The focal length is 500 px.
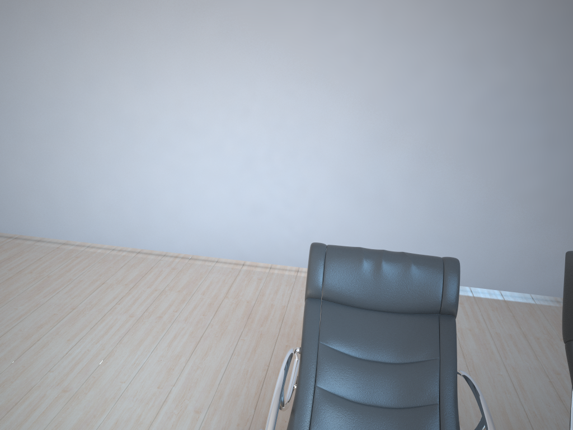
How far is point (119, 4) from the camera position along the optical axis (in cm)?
395

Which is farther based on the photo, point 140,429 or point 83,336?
point 83,336

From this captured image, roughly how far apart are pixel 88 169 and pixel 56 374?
6.85 feet

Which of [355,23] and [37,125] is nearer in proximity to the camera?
[355,23]

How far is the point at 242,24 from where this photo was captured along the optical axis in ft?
12.7

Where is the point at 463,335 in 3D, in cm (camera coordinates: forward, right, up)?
(356, 127, -87)

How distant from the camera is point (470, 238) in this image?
4106mm

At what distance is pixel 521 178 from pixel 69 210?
393 cm

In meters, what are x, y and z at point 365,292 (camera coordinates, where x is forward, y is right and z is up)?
(2.39, 0.38, -0.37)

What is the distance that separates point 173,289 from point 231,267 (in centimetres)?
63

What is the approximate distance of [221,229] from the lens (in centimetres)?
442

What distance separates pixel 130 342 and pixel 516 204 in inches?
122

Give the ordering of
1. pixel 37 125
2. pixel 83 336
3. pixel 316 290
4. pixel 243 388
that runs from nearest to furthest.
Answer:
pixel 316 290, pixel 243 388, pixel 83 336, pixel 37 125

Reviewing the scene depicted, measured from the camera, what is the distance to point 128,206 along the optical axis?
4.49m

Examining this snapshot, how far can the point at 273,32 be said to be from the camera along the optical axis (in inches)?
151

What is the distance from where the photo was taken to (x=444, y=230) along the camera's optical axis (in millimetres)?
4118

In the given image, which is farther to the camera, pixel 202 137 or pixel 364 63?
pixel 202 137

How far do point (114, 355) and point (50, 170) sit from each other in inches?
85.5

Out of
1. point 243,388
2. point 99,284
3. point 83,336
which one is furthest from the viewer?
point 99,284

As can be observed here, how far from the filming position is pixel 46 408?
263 centimetres

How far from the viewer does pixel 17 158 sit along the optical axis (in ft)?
14.8

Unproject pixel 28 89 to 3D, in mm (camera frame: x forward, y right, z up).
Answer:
(4290, -2233, 1086)

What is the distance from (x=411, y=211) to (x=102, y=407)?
2.70 meters
